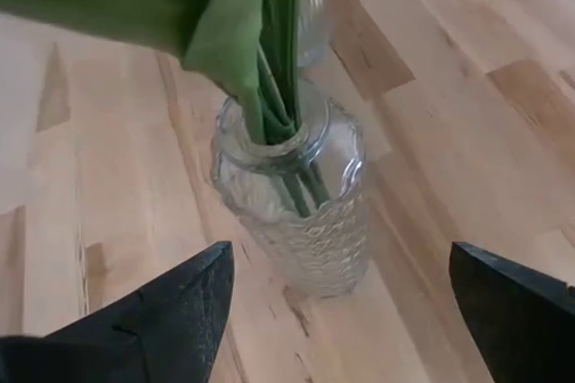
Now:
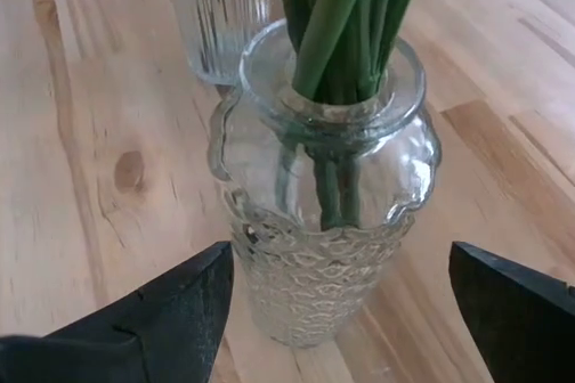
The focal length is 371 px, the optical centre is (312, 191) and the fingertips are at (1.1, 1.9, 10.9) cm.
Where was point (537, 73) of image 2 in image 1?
out of view
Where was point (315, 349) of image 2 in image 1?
[354, 292]
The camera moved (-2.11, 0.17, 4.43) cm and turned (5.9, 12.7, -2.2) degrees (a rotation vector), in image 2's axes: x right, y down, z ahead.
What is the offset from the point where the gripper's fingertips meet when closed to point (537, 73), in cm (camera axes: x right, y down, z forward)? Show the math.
In image 1: out of view, so can't triangulate
Estimated depth ≈ 28.4 cm
Right of the camera ≈ 17.4 cm
Down from the camera ≈ -9.1 cm
Offset = (right, down, depth) - fingertips = (17.4, -9.1, 28.4) - (1.1, 1.9, 10.9) = (16.3, -11.0, 17.5) cm
Between the fingers? no
